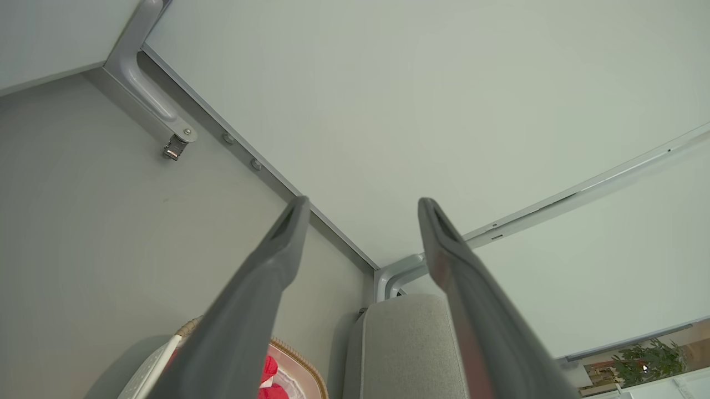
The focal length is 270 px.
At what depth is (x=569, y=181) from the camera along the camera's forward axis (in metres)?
0.749

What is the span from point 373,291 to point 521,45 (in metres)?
0.896

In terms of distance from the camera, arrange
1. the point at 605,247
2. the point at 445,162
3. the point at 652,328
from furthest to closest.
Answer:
the point at 652,328
the point at 605,247
the point at 445,162

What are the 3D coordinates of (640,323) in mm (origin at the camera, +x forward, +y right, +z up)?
(1130, 1275, -509)

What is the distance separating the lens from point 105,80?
0.576 metres

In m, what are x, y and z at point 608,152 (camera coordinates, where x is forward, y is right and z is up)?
(0.678, 0.658, 0.153)

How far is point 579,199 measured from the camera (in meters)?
0.775

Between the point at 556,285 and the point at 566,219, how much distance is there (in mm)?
339

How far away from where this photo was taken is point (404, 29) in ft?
1.861

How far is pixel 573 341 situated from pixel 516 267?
672 mm

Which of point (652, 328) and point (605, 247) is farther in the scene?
point (652, 328)

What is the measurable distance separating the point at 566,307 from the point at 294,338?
1116 millimetres

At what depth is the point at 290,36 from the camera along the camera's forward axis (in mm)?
591

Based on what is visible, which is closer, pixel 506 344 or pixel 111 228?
pixel 506 344

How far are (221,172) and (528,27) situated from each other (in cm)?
80.4

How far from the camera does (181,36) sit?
1.960 feet

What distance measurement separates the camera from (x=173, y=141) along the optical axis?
598 mm

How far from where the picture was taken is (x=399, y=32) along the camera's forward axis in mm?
572

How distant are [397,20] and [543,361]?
2.189 feet

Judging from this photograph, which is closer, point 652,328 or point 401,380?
point 401,380

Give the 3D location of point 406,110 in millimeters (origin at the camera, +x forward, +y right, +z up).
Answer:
(673, 123, 252)

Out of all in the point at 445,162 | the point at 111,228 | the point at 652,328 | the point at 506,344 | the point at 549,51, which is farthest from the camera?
the point at 652,328

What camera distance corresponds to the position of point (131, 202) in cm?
51.7
